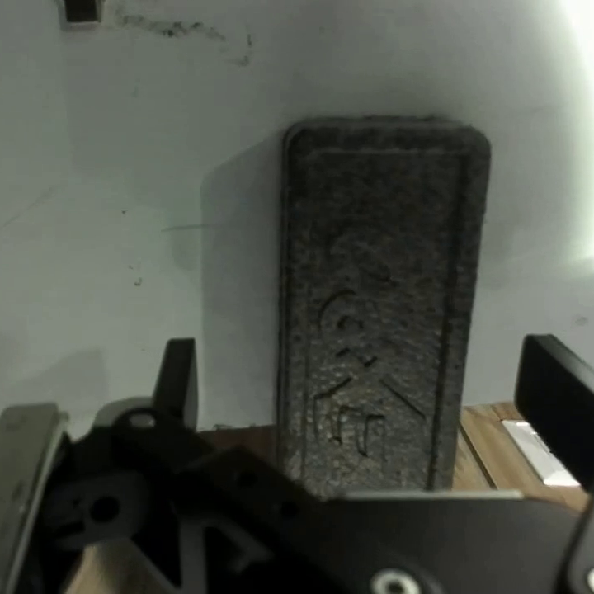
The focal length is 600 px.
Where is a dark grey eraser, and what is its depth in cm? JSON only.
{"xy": [381, 289], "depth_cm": 17.2}
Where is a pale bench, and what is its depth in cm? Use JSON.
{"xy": [96, 207], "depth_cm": 18.8}
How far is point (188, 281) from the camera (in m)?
0.192
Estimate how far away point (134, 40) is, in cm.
17.4
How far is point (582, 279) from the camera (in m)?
0.181
